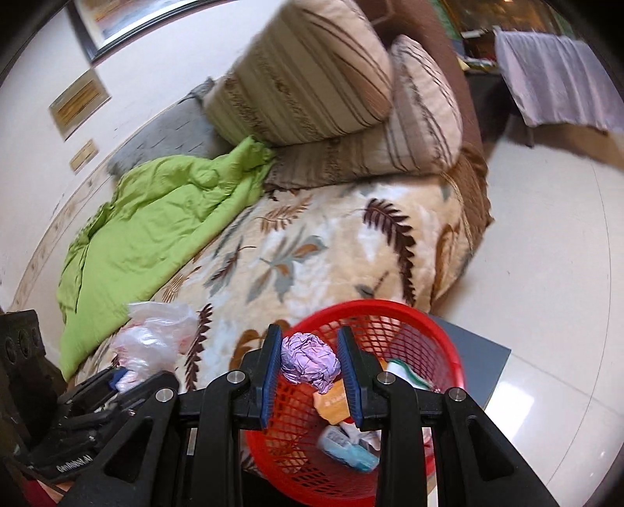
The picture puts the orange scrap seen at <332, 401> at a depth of 26.2 centimeters.
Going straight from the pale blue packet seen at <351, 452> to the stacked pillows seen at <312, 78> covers 57.4 centimeters.
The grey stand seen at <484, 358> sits 26.8 centimeters from the camera.
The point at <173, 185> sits 78.5 centimeters from the camera.
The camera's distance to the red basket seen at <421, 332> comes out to 20.1 centimeters.
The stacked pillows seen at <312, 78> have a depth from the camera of 34.2 centimeters.
